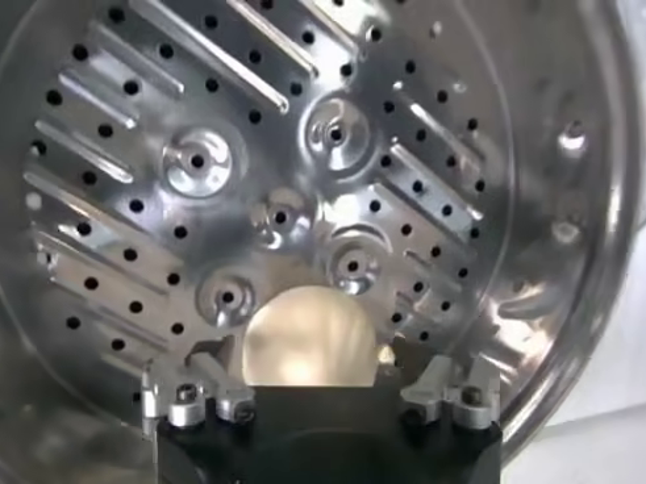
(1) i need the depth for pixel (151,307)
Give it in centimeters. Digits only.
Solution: 24.8
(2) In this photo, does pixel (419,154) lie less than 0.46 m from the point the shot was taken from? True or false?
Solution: true
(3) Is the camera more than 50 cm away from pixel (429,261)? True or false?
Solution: false
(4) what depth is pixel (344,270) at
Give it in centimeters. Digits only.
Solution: 26.9
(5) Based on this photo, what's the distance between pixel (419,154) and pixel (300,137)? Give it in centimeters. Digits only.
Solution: 7.2
